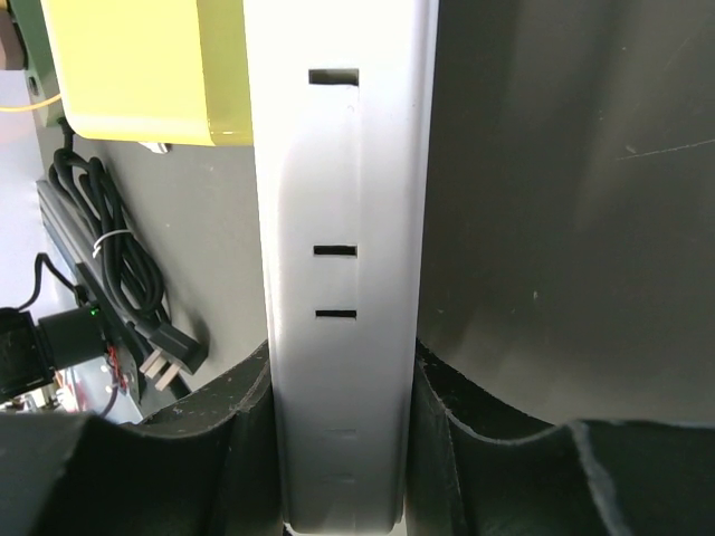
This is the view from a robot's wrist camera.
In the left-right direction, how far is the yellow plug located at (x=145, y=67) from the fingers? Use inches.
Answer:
Left by 1.7 inches.
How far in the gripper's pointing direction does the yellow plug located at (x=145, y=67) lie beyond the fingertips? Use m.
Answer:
Around 0.017 meters.
